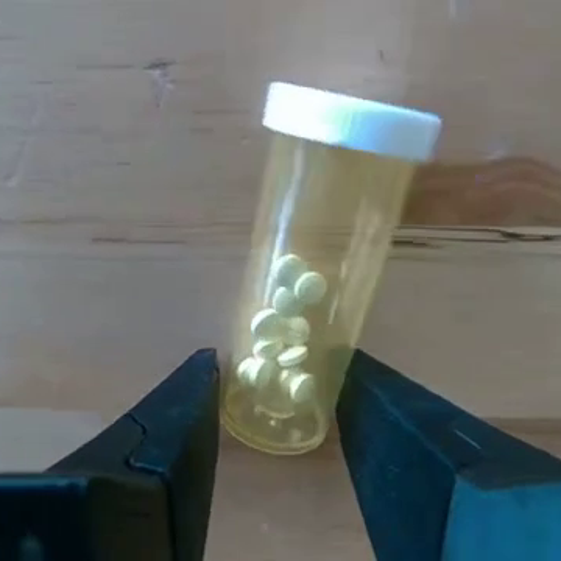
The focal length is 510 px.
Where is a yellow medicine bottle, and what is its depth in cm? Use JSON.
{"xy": [352, 142], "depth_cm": 8.4}
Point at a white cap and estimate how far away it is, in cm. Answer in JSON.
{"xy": [328, 117], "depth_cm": 8.3}
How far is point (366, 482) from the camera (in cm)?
8.6
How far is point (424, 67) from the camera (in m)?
0.09
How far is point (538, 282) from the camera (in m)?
0.10
